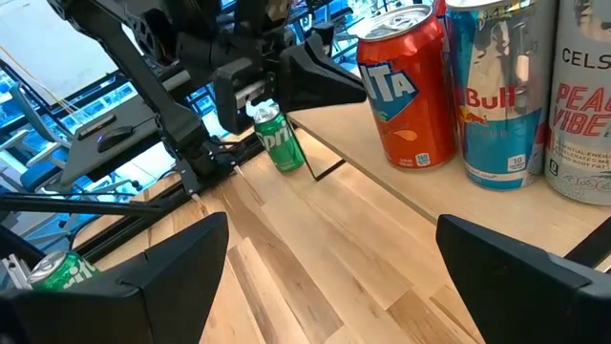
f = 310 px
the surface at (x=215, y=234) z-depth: 3.6 inches.
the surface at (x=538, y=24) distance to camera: 6.0 inches.
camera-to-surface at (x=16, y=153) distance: 101.0 inches.
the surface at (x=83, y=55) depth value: 100.7 inches.
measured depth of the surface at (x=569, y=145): 7.0 inches.
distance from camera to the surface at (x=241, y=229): 21.3 inches.
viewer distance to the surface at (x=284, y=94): 11.1 inches.
